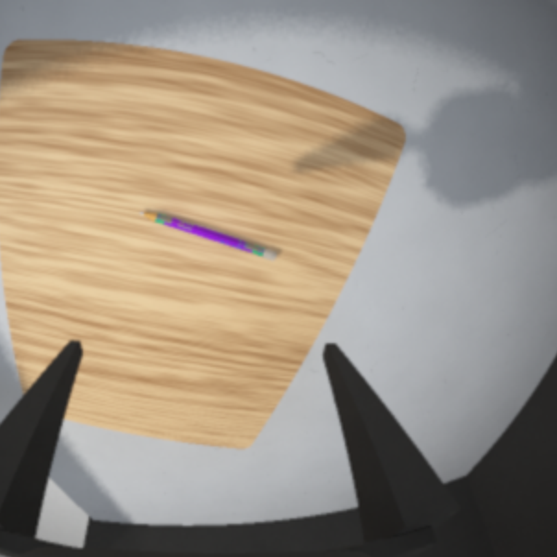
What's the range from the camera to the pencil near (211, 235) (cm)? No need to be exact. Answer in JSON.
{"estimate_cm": 24}
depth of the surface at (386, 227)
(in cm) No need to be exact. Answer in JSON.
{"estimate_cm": 27}
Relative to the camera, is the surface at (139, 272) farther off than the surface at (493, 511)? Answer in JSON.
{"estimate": false}
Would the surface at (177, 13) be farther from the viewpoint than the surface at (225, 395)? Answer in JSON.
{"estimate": false}
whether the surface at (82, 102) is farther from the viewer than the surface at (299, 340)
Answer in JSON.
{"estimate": false}
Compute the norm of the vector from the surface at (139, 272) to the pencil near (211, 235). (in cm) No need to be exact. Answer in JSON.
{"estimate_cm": 7}
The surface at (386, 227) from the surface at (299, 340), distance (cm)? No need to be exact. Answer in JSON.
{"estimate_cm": 13}
